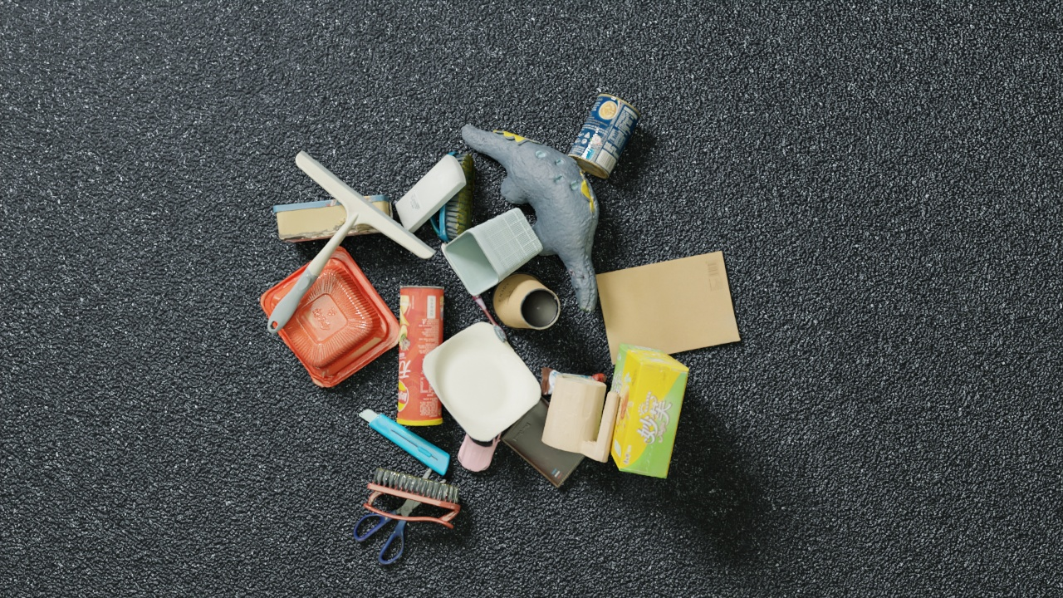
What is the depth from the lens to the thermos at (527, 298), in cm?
116.5
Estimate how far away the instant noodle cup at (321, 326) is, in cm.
118.0
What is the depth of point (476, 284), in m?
1.20
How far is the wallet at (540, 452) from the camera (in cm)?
122.0
